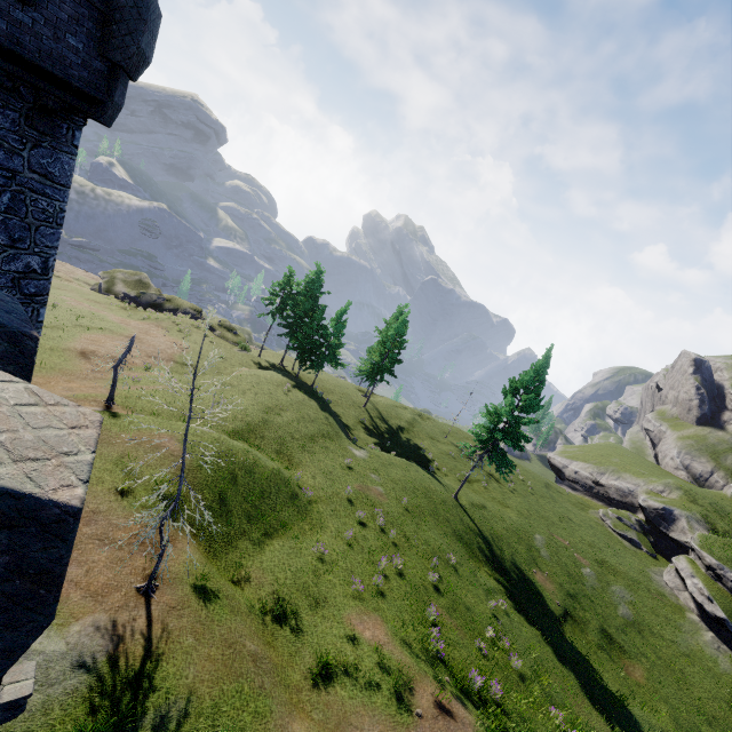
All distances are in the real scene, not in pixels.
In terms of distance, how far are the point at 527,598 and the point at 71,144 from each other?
3410cm

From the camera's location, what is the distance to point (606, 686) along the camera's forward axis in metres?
23.0

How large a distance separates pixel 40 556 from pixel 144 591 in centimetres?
1139

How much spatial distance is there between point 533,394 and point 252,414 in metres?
21.7

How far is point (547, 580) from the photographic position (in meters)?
29.8

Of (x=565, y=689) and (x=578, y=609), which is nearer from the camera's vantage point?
(x=565, y=689)

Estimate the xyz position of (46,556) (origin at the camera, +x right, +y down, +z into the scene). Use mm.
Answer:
(-2422, 1443, 2773)

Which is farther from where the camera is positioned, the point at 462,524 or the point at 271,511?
the point at 462,524

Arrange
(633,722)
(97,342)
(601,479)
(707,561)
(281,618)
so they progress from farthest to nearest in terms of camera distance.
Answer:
(601,479) > (707,561) > (97,342) > (633,722) > (281,618)

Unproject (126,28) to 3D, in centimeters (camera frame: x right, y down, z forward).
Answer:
(-556, -784, 849)

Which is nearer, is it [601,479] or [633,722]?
[633,722]

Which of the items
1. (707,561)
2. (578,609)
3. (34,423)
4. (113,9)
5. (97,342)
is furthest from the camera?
(707,561)

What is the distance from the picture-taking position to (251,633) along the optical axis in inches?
495

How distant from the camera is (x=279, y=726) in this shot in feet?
33.9

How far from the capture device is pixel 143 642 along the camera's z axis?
10312mm

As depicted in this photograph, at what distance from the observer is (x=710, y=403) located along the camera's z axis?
63.8 metres

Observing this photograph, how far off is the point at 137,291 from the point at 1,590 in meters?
59.8

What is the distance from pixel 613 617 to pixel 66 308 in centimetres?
5943

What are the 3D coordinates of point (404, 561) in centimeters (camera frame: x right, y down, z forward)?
(221, 1126, 2112)

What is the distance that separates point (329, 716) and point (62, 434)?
1356 cm

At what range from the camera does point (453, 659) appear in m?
16.4

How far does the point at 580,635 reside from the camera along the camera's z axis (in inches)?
1058

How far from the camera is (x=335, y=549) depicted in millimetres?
19141
